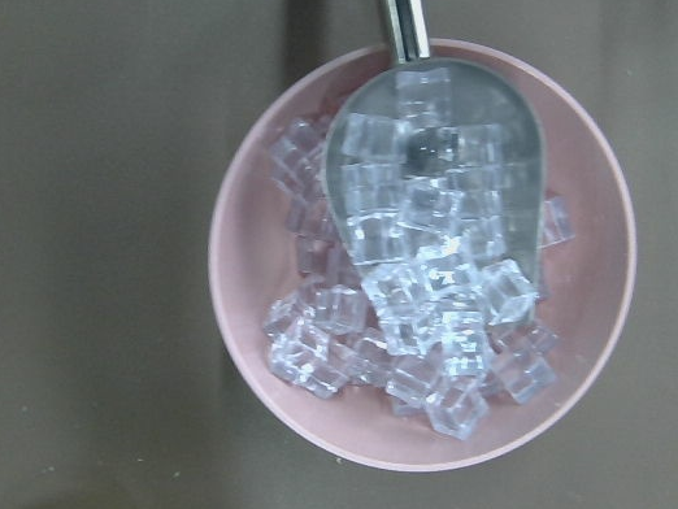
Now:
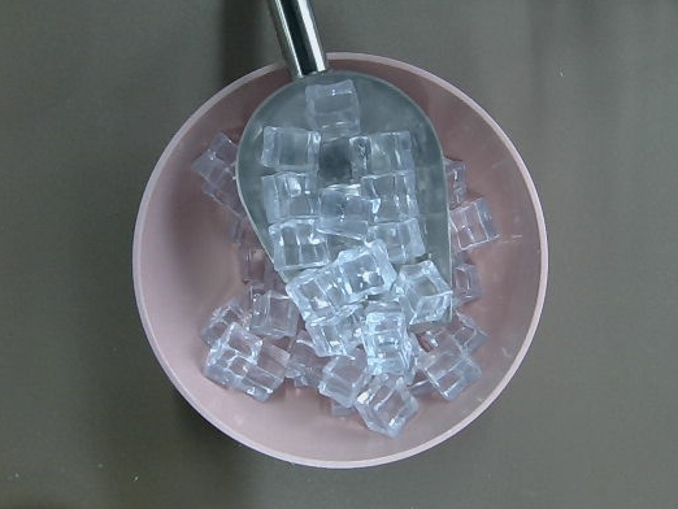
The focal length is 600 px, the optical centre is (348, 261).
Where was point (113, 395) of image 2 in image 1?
[157, 387]
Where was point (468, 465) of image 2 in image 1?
[516, 468]
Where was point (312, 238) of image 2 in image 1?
[393, 231]
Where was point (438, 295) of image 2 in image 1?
[522, 296]
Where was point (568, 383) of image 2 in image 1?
[620, 388]
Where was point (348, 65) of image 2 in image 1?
[443, 52]
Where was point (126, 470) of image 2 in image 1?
[167, 465]
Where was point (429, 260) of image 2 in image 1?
[510, 259]
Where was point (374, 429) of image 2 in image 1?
[442, 431]
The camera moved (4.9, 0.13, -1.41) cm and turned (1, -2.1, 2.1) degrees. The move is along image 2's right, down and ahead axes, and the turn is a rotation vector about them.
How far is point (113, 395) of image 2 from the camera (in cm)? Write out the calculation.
In image 1: (157, 387)
Lens distortion: small
Corrected for the turn = (157, 387) rotated by (-1, 2.1, -2.1) degrees = (185, 403)
Disparity in x = 185 − 113 = 72 px
Pixels from centre = 185 − 348 = -163 px
Depth = (focal length × move right − pixels from centre × move ahead) ÷ disparity = (600 × 4.9 − (-163) × (-1.41)) ÷ 72 = (2940 − 229.83) ÷ 72 = 2710.17 ÷ 72 = 37.6 cm
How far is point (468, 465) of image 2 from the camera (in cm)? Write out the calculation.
In image 1: (516, 468)
Lens distortion: small
Corrected for the turn = (516, 468) rotated by (-1, 2.1, -2.1) degrees = (549, 475)
Disparity in x = 549 − 468 = 81 px
Pixels from centre = 549 − 348 = 201 px
Depth = (focal length × move right − pixels from centre × move ahead) ÷ disparity = (600 × 4.9 − 201 × (-1.41)) ÷ 81 = (2940 − (-283.41)) ÷ 81 = 3223.41 ÷ 81 = 39.8 cm
